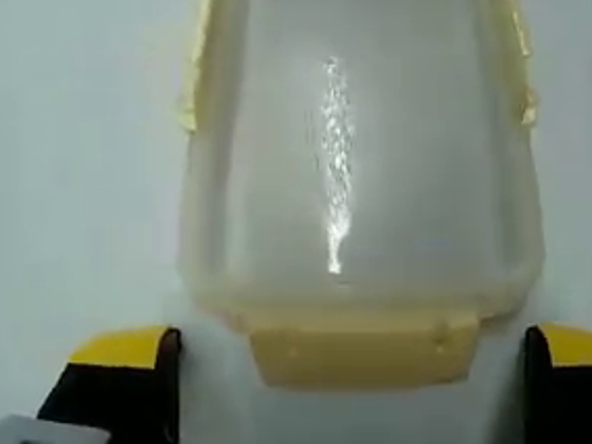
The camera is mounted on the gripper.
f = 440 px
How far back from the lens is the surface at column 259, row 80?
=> Estimated at 15.1 centimeters.
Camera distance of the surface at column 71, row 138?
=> Its depth is about 15.9 centimeters.
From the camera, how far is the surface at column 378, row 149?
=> Looks like 13.9 centimeters.
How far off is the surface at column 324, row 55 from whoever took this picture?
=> Approximately 14.9 centimeters.
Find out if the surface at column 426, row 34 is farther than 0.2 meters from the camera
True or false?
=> False.
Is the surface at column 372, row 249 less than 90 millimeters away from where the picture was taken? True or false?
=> False.
